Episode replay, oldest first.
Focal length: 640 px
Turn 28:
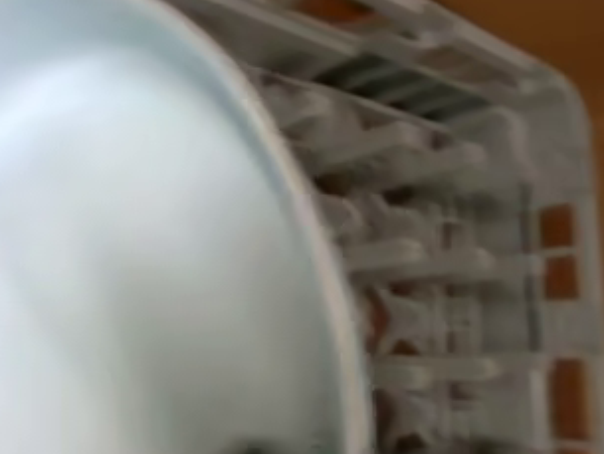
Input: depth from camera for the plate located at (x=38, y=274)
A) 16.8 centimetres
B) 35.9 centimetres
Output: A
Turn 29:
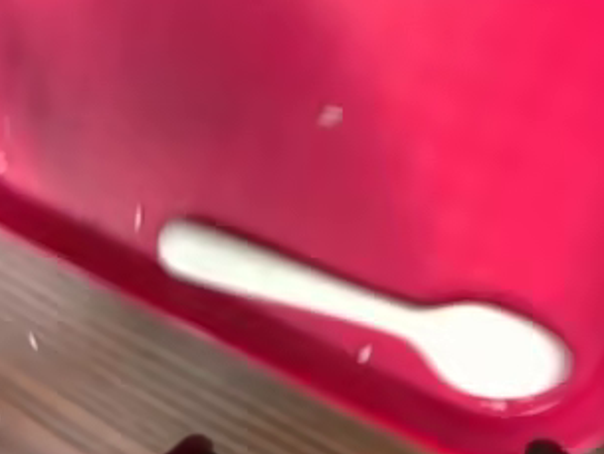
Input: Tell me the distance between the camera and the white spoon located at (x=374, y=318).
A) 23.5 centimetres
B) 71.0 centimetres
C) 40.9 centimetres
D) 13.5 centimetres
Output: A
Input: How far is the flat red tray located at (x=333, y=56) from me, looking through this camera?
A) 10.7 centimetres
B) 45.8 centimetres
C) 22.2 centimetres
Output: C
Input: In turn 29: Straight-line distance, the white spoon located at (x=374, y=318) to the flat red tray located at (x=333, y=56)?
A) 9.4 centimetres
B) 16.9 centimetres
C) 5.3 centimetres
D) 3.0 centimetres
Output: A
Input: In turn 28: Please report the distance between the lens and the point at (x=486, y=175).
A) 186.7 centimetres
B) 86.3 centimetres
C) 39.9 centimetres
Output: C
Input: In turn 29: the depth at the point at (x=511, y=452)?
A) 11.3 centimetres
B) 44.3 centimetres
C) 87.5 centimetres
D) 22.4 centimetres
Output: D
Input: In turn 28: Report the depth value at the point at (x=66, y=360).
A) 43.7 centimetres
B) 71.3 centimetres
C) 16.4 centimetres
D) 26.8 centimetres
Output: C
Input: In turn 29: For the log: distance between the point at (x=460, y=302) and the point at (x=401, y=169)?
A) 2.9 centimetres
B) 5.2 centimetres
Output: B
